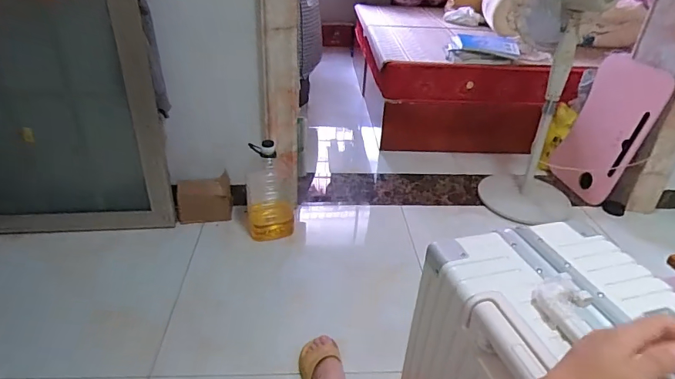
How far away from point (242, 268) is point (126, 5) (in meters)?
0.918

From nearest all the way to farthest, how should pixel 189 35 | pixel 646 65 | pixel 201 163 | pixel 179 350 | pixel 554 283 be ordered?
pixel 554 283
pixel 179 350
pixel 189 35
pixel 201 163
pixel 646 65

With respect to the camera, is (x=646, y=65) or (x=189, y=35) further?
(x=646, y=65)

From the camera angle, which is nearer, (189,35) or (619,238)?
(189,35)

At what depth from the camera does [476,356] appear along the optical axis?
1.667 feet

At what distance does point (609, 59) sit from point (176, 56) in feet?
6.065

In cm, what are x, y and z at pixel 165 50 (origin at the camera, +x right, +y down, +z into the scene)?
(-55.3, -44.6, 138.8)

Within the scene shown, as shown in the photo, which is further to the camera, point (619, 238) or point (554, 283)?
point (619, 238)

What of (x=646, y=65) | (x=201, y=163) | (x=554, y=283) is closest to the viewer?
(x=554, y=283)

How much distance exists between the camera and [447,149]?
2.237m

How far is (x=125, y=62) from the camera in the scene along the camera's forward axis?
1.307 metres

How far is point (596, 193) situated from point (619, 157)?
186mm

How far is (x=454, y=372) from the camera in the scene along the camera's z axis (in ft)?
1.858

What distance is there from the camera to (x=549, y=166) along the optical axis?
214.6 centimetres

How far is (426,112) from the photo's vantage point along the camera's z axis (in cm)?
217.7

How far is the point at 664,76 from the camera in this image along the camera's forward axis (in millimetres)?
1692

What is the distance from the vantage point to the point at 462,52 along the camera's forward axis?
2.260m

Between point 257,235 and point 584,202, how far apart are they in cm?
145.4

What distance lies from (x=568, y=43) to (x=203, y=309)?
162.0 cm

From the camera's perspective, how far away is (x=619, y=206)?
6.135ft

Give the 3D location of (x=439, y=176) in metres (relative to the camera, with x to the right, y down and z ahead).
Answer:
(0.496, -0.065, 2.100)

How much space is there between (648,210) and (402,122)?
1.155 m

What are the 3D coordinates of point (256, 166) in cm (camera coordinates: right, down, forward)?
(-29.6, -8.6, 157.6)
